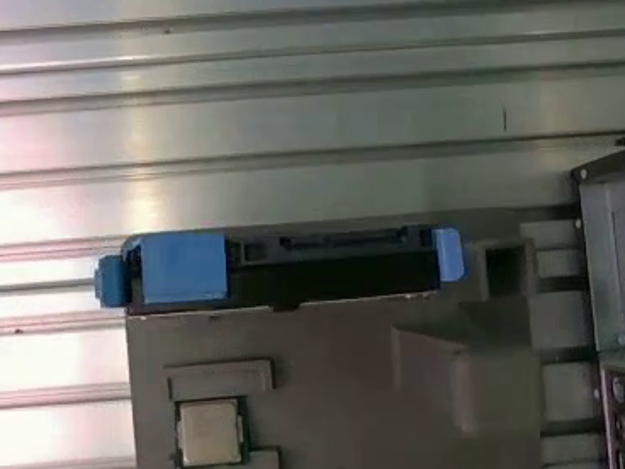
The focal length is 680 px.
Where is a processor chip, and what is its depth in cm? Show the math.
Location: (211, 432)
Edge pixels: (207, 399), (213, 465)
Size in pixels = √((213 − 207)² + (465 − 399)²) = 66 px
Physical size ≈ 3.3 cm
Depth = focal length × physical size ÷ size in pixels = 680 × 3.3 ÷ 66 = 34.0 cm
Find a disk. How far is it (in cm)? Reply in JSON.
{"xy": [320, 265], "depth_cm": 21.6}
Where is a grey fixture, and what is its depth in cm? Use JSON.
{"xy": [354, 350], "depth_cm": 36.3}
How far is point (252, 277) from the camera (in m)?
0.21
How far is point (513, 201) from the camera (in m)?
0.38
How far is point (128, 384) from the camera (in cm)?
36.7
